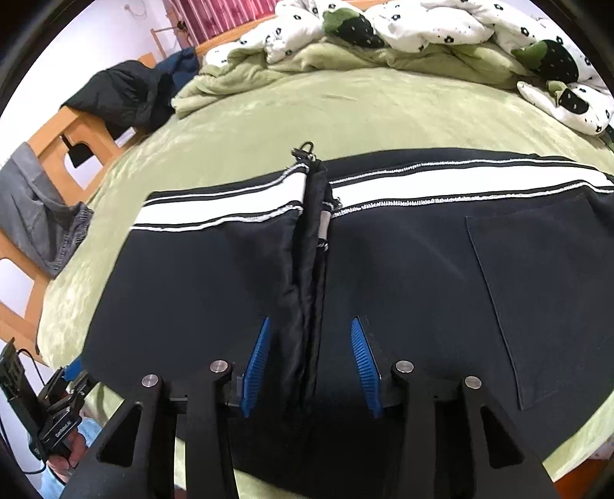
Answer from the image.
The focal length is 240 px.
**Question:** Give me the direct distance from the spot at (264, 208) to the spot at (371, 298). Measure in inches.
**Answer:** 4.1 in

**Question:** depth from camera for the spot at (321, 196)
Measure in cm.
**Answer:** 17.2 cm

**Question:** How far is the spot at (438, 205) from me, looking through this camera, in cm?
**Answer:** 16.7 cm

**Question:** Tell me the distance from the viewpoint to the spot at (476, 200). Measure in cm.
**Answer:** 15.9 cm

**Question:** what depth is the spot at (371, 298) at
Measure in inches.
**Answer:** 5.7 in

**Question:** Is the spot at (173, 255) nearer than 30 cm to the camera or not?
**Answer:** yes

